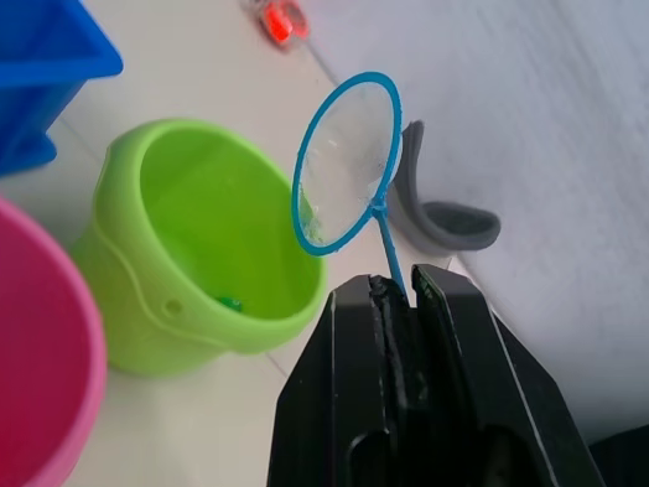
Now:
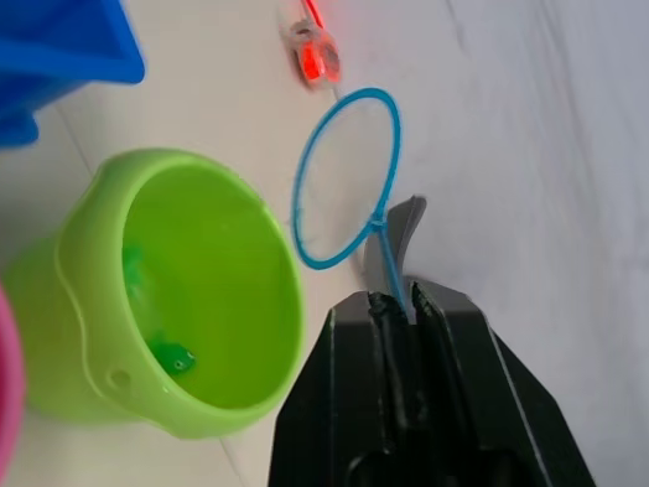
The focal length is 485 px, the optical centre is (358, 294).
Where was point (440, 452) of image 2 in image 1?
on the gripper
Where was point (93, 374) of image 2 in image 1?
moved
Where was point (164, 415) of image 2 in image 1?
moved
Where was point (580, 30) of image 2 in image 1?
out of view
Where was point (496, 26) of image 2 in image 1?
out of view
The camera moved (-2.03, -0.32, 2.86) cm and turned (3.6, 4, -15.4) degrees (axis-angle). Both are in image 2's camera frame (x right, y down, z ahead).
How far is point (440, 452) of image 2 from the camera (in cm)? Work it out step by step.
Same point in image 1: it moves with the camera, so can't triangulate
Estimated depth ≈ 6.3 cm
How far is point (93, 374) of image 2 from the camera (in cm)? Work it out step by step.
Same point in image 1: it moved, so can't triangulate
Estimated depth ≈ 16.7 cm
